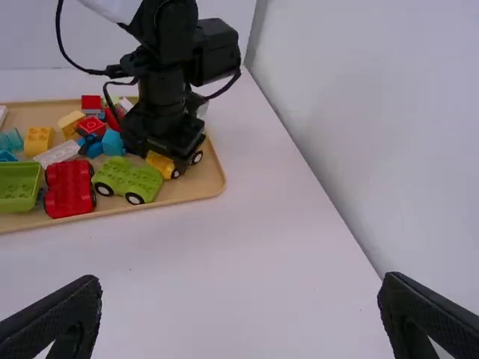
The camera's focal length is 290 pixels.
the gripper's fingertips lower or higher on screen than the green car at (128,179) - Lower.
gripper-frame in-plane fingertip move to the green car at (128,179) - Left: 17 centimeters, down: 11 centimeters.
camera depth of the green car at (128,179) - 44 centimeters.
